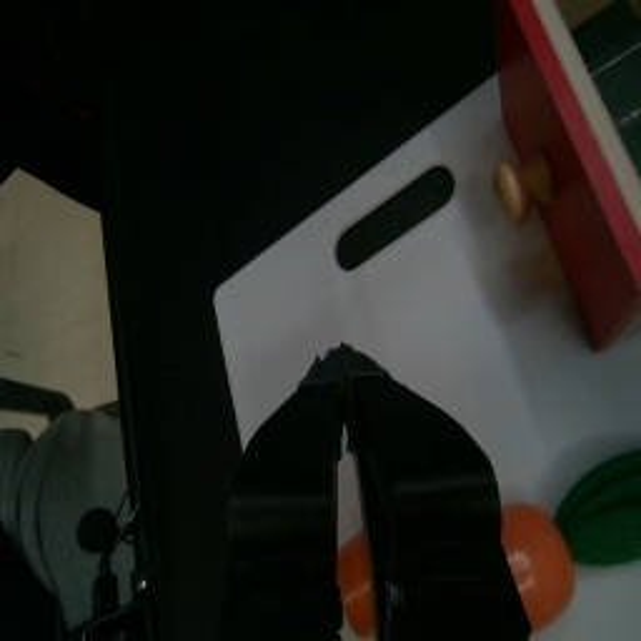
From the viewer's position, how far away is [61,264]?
1754mm

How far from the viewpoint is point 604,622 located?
0.18m

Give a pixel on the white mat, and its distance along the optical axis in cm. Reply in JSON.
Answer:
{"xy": [376, 304], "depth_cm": 25.0}

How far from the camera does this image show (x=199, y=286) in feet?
1.07

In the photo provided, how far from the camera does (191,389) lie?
309 mm

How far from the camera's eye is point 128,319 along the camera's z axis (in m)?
0.36

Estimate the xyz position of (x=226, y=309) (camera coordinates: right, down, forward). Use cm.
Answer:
(-7.3, -0.7, 30.7)

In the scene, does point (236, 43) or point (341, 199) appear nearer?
point (341, 199)

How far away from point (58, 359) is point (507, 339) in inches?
72.29

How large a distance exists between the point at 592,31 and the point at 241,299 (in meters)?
0.24

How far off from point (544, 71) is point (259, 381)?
213 mm

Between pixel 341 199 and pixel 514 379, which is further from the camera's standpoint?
pixel 341 199

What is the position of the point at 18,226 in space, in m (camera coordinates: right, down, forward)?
(-1.557, -0.369, 2.010)

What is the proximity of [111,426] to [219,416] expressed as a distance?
0.37 m

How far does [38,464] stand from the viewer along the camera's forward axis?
561 mm

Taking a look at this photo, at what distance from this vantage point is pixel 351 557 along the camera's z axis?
20.4cm

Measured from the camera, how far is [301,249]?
28.7 cm

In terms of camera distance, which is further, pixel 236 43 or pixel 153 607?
pixel 236 43
